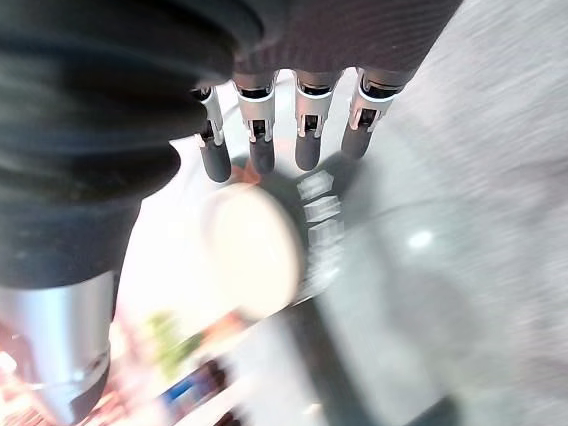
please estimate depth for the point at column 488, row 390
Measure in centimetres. Its depth is about 64.8 cm.
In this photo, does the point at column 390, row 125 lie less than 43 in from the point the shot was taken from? yes
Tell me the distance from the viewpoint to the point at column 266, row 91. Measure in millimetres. Roughly 127 mm from the viewpoint.
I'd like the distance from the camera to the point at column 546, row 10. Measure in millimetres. Around 513 mm.
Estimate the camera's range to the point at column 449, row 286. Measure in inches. The camera is 25.9 in from the point at column 449, row 286.
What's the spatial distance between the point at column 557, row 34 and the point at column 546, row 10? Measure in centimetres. 4.2 cm
